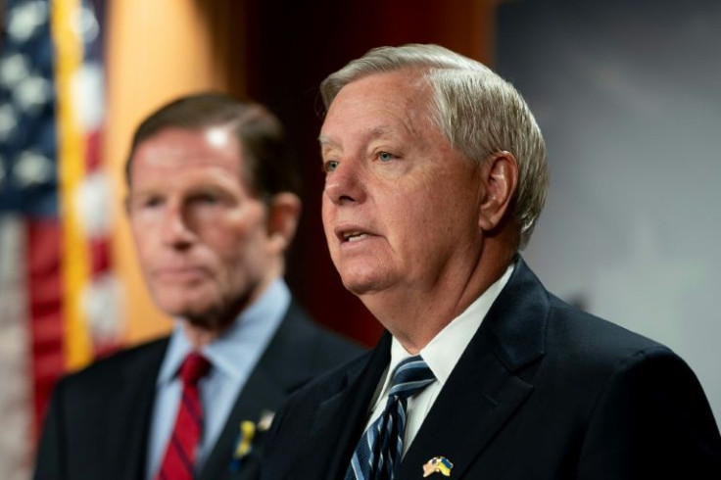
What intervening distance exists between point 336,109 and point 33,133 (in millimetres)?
5204

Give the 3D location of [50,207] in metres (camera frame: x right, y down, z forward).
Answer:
(-1.16, -0.12, 8.90)

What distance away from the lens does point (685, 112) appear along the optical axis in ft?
20.3

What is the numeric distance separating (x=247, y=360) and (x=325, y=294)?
9.46ft

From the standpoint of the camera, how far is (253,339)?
18.7 feet

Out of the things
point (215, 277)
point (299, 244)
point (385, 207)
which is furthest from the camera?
point (299, 244)

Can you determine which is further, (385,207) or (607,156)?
(607,156)

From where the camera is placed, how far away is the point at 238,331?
225 inches

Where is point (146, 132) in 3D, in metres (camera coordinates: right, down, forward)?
(-0.53, -0.26, 5.83)

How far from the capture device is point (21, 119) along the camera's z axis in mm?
8883

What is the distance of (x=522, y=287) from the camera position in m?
3.76

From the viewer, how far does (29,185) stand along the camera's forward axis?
8.83m

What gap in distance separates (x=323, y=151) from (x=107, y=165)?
5131mm

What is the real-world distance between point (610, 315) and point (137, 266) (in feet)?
9.80

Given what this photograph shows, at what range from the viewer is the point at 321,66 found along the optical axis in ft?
27.7

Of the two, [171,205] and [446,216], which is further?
[171,205]

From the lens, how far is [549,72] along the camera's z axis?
270 inches

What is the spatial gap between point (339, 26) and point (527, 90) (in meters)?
1.54

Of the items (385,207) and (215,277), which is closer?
(385,207)

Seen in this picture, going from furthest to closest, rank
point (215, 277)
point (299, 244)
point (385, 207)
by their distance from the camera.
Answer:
point (299, 244) → point (215, 277) → point (385, 207)

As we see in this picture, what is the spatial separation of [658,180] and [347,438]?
8.40ft

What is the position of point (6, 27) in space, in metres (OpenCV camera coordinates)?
(-1.34, -0.80, 8.95)

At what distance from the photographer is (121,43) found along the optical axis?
8930 millimetres
